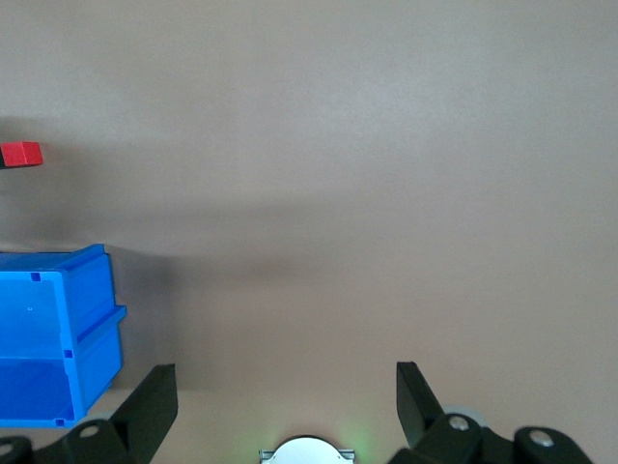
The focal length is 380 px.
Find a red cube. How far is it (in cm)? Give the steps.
Pixel: (21, 155)
Edges: (19, 141), (21, 166)
Apparent span = sqrt((21 - 19)^2 + (166 - 141)^2) = 25 px
Physical span: about 3.8 cm
Distance from the camera = focal length * physical span / apparent span = 380 * 3.8 / 25 = 57.8 cm
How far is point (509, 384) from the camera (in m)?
0.678
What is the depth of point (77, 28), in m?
0.571
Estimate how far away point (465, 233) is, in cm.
61.9
